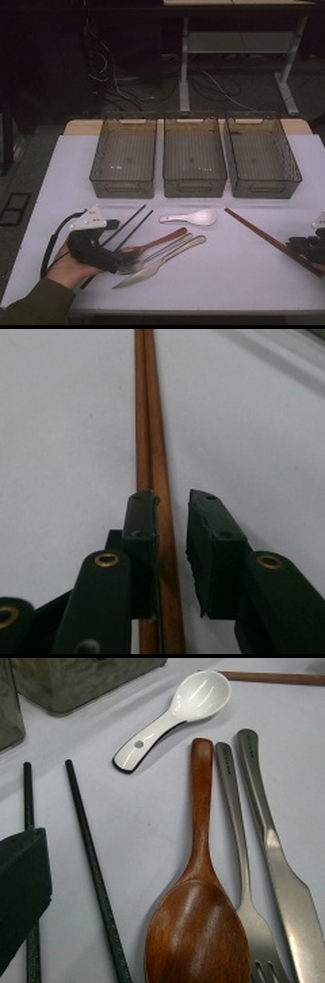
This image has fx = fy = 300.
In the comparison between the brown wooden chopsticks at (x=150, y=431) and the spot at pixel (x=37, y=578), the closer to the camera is the spot at pixel (x=37, y=578).
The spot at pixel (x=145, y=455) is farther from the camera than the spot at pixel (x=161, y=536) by four centimetres.
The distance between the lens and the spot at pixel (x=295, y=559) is twelve centimetres.
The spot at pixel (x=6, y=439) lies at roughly fifteen centimetres from the camera.
